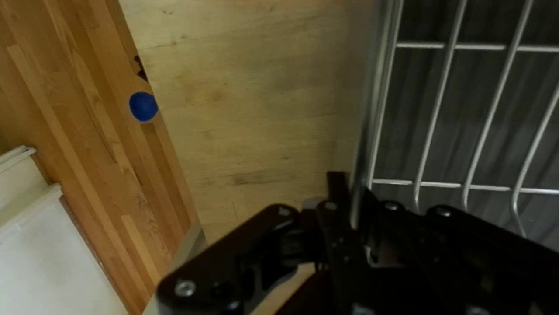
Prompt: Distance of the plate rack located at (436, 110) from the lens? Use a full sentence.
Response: The z-distance from the camera to the plate rack located at (436, 110) is 196 mm.

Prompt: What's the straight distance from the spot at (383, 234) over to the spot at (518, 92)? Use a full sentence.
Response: A straight line from the spot at (383, 234) to the spot at (518, 92) would be 138 mm long.

